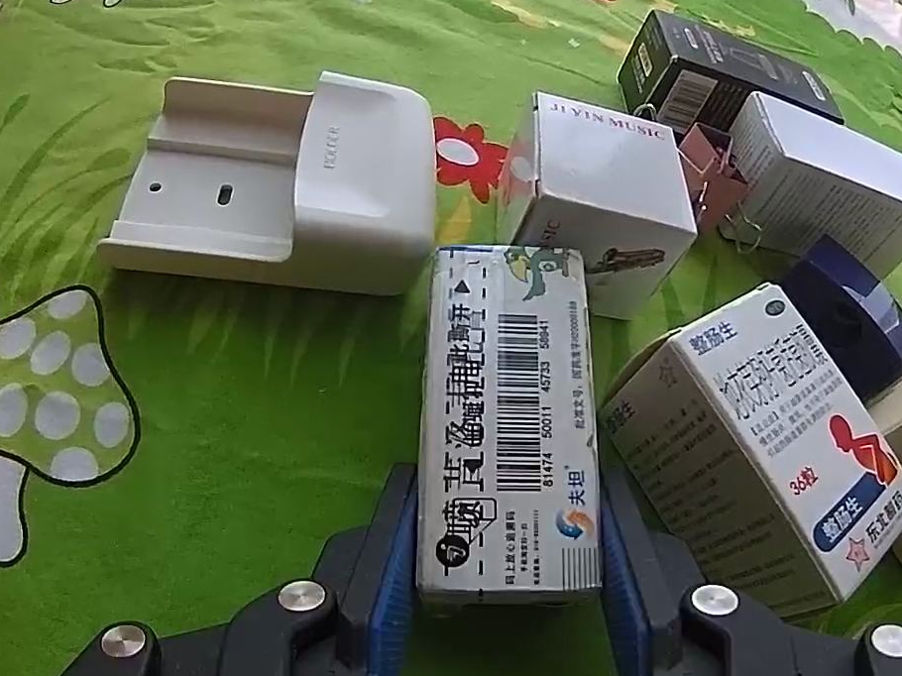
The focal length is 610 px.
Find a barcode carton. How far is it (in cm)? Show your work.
Location: (506, 394)
Endpoints: (421, 423), (594, 423)
Size in pixels = 594 - 421 = 173 px
Real size ≈ 3.3 cm
Distance = focal length · real size / size in pixels = 610 · 3.3 / 173 = 11.6 cm
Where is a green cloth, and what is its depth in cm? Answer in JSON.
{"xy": [275, 434], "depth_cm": 12.4}
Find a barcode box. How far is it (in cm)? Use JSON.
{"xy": [688, 72], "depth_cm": 19.4}
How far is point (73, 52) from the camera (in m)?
0.169
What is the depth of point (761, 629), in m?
0.070
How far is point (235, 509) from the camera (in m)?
0.113
